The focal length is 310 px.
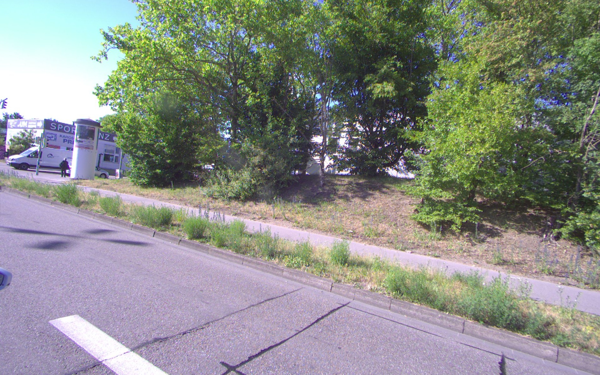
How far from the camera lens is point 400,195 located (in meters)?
12.7

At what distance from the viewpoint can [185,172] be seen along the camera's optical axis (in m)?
17.5

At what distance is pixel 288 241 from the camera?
7.86m

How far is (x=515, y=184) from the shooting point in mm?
8880

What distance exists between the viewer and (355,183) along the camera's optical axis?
14.6 m

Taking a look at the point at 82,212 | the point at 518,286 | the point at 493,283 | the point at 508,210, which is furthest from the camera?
the point at 508,210

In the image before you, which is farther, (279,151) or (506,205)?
(279,151)

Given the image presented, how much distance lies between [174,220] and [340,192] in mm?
7104

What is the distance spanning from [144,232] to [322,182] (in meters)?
8.24

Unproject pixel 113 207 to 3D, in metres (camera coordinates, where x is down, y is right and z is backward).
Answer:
(0.34, -5.64, -9.24)

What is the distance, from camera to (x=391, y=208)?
38.4 ft

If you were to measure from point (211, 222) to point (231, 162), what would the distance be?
6204mm

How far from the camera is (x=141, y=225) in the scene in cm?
838

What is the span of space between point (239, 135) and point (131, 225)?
9786 mm

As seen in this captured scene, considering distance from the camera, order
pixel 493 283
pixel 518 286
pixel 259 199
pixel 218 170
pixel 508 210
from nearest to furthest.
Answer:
pixel 493 283
pixel 518 286
pixel 508 210
pixel 259 199
pixel 218 170

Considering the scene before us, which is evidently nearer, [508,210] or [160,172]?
[508,210]

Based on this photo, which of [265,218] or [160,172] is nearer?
[265,218]

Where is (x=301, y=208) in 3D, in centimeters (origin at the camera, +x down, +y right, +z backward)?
(50, 0, -1255)

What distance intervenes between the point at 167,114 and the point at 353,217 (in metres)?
11.7

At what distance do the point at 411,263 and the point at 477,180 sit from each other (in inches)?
200

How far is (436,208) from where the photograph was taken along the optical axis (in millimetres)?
10108

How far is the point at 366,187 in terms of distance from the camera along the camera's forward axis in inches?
544

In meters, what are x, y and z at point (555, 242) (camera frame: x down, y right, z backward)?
(1.25, 7.14, -8.67)
